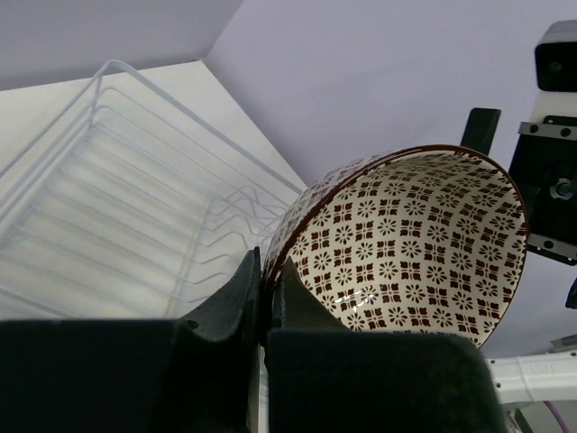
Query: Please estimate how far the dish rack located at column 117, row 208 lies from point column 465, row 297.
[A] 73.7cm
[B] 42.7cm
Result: [B]
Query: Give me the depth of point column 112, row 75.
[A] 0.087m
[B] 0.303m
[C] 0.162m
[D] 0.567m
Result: [D]
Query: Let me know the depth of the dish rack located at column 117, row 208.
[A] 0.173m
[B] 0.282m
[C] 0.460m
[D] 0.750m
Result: [C]
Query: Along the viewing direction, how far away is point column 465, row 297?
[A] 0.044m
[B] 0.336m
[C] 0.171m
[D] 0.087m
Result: [C]
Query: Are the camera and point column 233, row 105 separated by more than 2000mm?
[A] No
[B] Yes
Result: [A]
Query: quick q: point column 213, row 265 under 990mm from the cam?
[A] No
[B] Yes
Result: [B]
